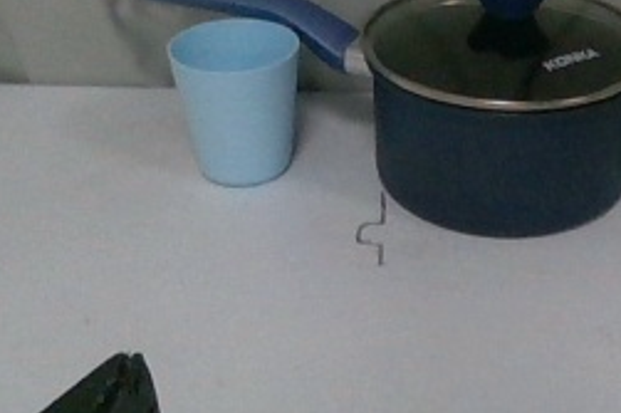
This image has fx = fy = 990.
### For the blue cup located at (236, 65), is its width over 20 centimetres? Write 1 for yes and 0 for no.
0

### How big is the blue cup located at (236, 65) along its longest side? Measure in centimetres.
It's 10.0 centimetres long.

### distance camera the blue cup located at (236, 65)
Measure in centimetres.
It's roughly 61.0 centimetres from the lens.

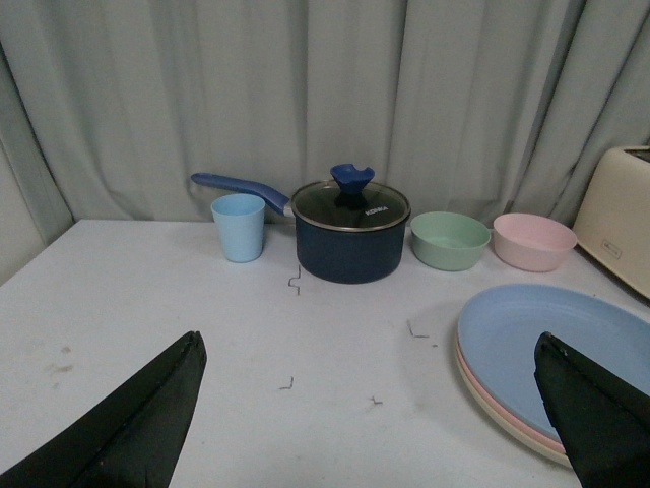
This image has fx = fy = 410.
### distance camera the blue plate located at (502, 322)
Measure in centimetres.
It's roughly 47.0 centimetres from the lens.

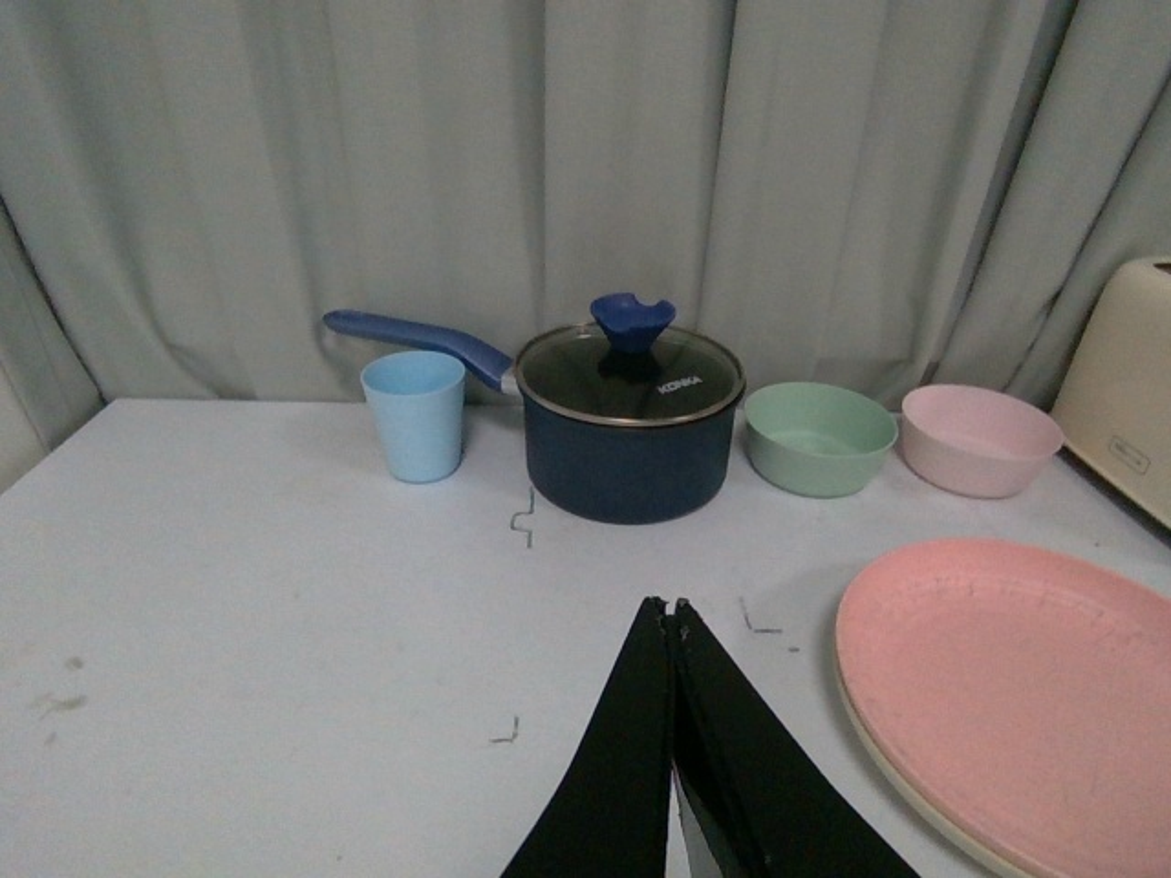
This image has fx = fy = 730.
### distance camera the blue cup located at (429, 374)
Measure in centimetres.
It's roughly 57.2 centimetres from the lens.

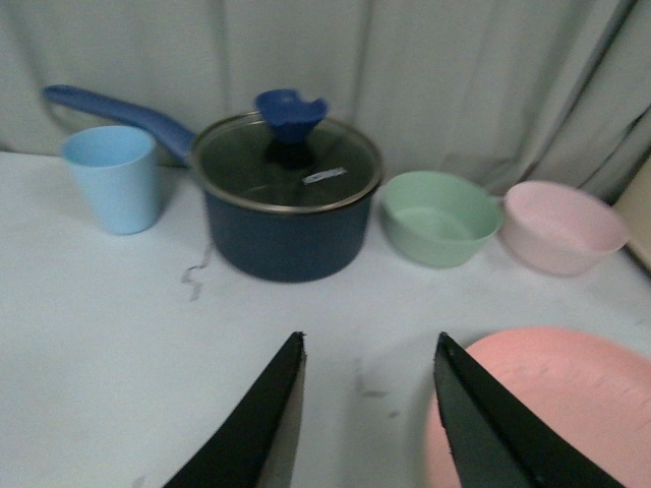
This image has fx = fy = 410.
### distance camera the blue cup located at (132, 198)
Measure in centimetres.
It's roughly 37.1 centimetres from the lens.

